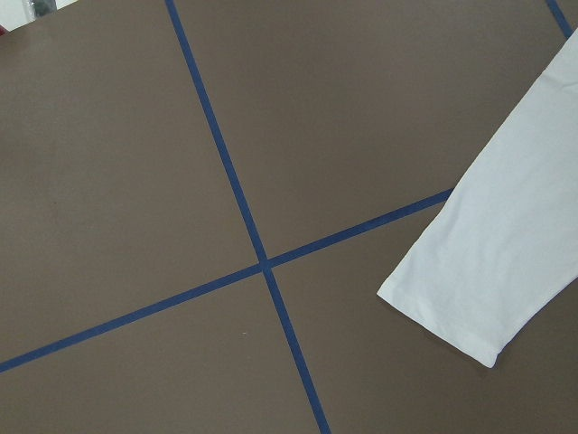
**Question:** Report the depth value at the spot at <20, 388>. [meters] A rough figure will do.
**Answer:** Roughly 0.47 m

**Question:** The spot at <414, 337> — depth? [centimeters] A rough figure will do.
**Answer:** Roughly 43 cm

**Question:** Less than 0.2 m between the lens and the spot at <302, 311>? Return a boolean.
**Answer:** False

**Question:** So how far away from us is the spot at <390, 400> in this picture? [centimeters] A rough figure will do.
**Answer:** Roughly 43 cm

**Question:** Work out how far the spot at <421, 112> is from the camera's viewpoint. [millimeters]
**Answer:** Roughly 461 mm

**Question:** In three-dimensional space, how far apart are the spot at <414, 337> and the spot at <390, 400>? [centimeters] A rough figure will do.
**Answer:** Roughly 7 cm

